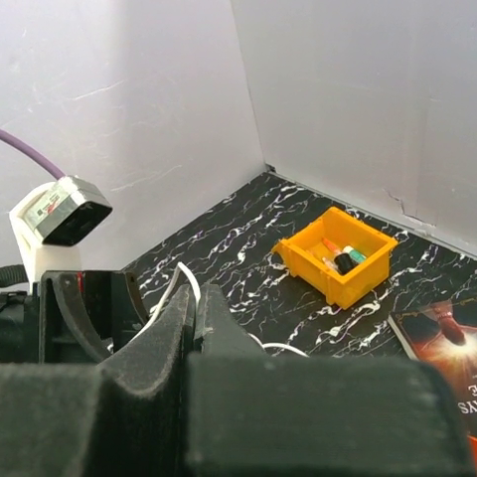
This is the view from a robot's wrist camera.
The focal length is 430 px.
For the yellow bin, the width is 138 millimeters.
